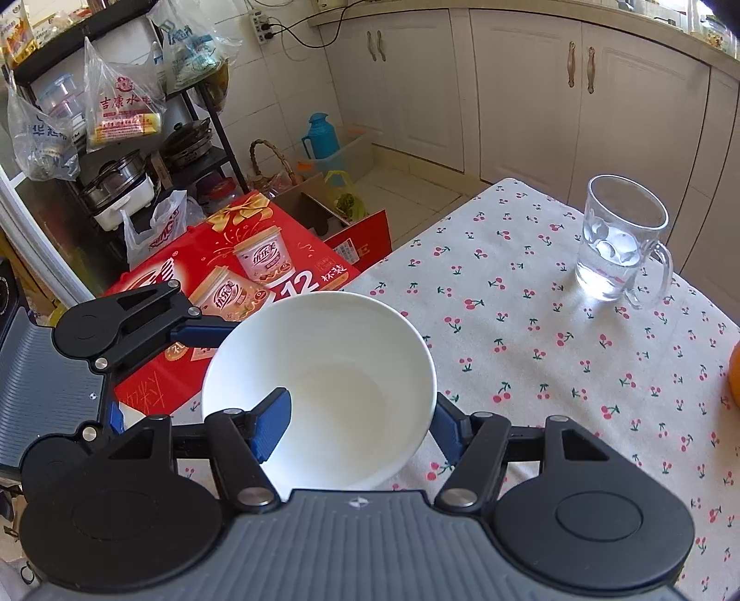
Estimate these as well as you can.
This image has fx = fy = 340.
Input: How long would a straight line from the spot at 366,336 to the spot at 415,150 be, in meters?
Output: Just about 1.460 m.
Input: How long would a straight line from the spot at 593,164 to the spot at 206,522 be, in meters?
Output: Just about 1.148 m.
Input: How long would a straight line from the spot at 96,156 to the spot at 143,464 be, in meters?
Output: Just about 1.506 m.
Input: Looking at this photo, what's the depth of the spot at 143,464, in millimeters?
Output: Close to 61 mm.
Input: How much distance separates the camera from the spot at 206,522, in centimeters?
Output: 4.7 cm or so.
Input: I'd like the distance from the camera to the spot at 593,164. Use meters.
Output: About 0.780 m.
